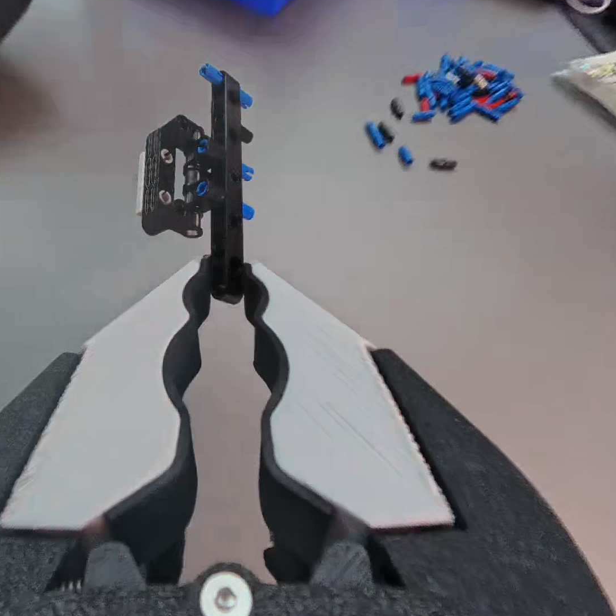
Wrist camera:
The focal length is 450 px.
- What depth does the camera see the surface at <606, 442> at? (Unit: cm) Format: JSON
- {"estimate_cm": 23.7}
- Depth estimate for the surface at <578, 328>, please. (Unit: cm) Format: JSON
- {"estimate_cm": 27.1}
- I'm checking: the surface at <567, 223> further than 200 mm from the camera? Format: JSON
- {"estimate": true}
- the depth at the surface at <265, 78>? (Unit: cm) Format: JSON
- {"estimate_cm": 33.5}
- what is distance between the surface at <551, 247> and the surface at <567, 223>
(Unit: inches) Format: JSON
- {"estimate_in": 1.1}
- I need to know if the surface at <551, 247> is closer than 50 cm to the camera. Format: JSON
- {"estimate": true}
